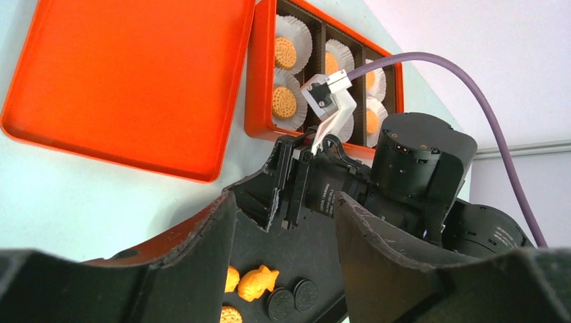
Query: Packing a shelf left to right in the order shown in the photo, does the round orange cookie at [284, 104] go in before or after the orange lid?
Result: after
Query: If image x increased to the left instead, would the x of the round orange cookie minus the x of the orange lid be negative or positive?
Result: negative
